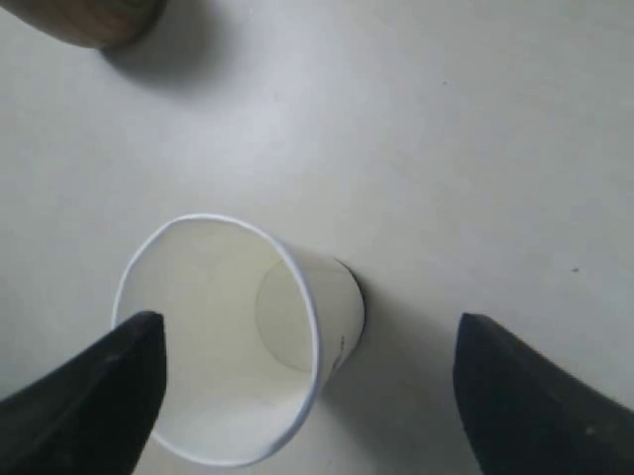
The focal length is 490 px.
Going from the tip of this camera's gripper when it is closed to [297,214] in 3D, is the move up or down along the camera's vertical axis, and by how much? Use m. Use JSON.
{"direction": "up", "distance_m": 0.033}

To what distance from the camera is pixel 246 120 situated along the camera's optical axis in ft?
0.82

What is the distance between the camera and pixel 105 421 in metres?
0.08

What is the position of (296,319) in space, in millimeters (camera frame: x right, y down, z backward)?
(-8, 47, -223)

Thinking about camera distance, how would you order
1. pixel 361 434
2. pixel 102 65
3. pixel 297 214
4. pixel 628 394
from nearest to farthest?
pixel 628 394
pixel 361 434
pixel 297 214
pixel 102 65

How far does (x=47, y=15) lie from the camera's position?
22.9cm

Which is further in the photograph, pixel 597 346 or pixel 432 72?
pixel 432 72

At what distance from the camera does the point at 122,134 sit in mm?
279

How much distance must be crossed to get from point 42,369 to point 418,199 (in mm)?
235

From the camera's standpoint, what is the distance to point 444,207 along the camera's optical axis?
20.8 cm

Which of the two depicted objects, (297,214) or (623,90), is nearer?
(623,90)

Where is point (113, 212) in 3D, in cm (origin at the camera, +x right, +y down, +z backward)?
(-11.3, -0.3, -27.6)

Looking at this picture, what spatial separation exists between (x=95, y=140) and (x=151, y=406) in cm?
22.5

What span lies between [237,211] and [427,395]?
12.3cm

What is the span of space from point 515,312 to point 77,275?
23.1 centimetres

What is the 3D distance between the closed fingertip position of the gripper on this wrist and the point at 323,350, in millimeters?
19

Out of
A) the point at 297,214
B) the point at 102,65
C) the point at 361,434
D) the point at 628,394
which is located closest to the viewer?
the point at 628,394

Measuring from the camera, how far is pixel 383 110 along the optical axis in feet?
0.73

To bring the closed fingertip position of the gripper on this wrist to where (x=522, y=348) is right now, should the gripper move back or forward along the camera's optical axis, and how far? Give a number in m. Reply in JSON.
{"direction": "back", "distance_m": 0.022}

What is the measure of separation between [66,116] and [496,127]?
0.24 metres

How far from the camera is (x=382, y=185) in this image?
21.9 centimetres

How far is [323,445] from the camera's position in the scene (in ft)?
0.71

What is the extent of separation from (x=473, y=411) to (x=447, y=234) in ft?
0.38

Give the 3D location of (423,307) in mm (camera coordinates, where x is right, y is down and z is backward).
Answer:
(46, 38, -207)

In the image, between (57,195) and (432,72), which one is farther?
(57,195)

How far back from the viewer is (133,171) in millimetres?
273

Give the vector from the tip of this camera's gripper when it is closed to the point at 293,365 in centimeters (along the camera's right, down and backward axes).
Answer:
(-0.9, 3.5, -10.1)
